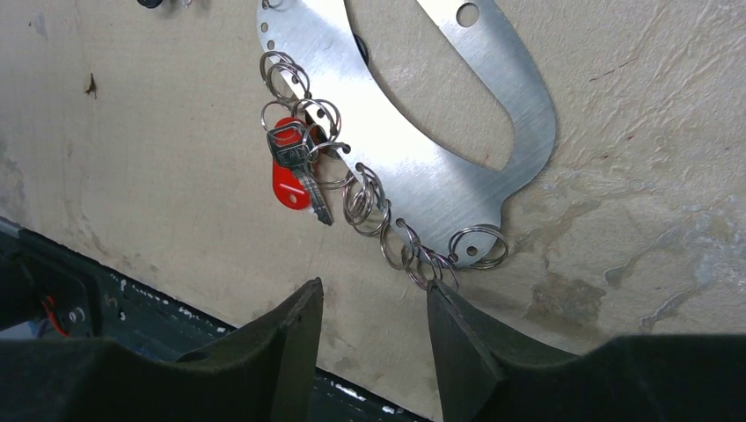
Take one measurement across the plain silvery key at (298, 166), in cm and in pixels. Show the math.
True size ≈ 5.1 cm
Edge pixels: (281, 120), (318, 220)
Apparent size = √((318 - 281)² + (220 - 120)²) = 107 px
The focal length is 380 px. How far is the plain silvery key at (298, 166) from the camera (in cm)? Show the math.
Depth = focal length × true size / apparent size = 380 × 5.1 / 107 = 18.1 cm
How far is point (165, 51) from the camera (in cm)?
21.6
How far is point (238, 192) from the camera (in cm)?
21.8
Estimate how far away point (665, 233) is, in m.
0.128
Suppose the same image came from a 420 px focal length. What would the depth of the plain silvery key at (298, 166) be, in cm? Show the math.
Depth = focal length × true size / apparent size = 420 × 5.1 / 107 = 20.0 cm
